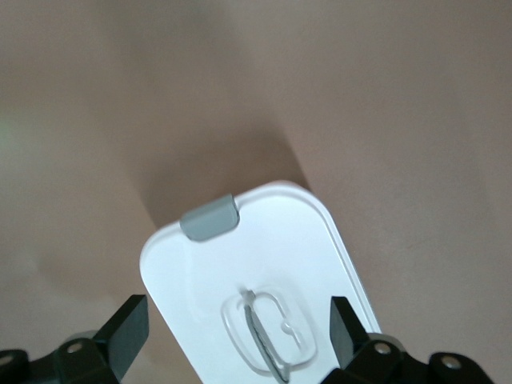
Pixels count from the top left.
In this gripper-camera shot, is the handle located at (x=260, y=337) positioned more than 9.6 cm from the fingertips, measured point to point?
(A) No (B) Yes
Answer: B
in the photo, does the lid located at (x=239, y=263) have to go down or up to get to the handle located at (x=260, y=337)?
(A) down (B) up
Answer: A
